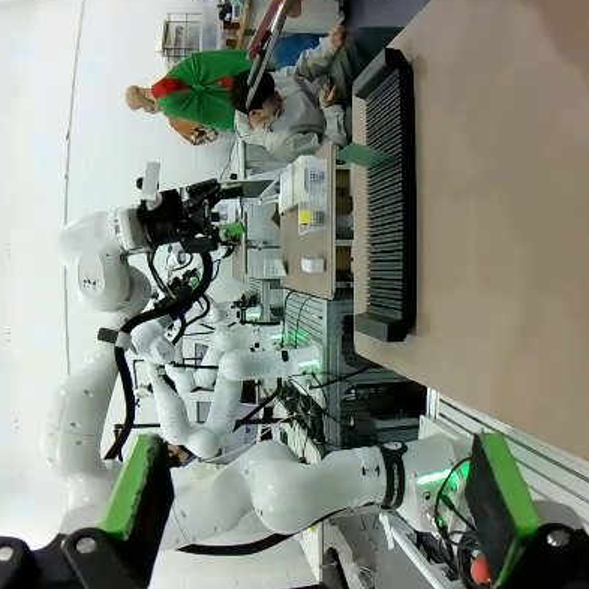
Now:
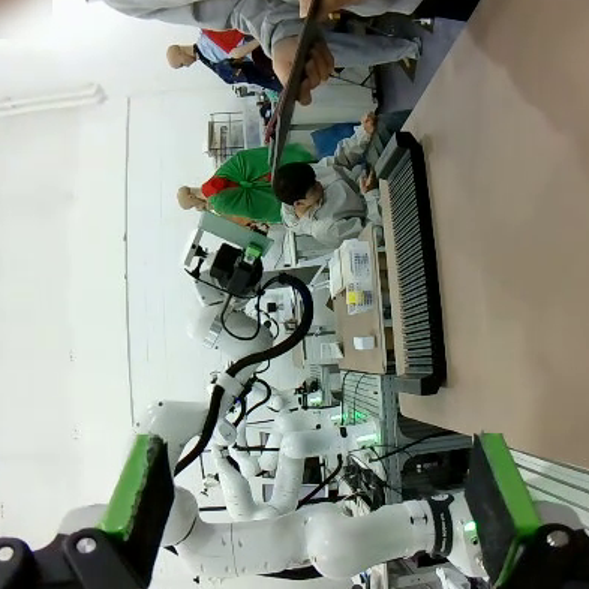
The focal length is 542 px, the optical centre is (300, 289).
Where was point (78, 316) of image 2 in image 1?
[17, 217]
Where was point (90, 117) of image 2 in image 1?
[43, 11]
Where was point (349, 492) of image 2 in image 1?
[285, 414]
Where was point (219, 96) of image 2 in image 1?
out of view
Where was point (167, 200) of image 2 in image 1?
[115, 99]
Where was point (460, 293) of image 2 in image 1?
[443, 237]
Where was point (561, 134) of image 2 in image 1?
out of view
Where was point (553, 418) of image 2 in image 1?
[548, 399]
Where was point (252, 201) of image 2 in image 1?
[204, 106]
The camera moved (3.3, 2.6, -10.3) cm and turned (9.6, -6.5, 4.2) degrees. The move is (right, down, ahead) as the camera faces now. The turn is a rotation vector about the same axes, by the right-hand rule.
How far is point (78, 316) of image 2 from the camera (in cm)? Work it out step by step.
Same point in image 1: (17, 217)
Lens distortion: too large to triangulate
Depth ≈ 521.7 cm
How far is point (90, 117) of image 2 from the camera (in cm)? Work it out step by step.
Same point in image 1: (43, 11)
Lens distortion: too large to triangulate
Depth ≈ 550.2 cm
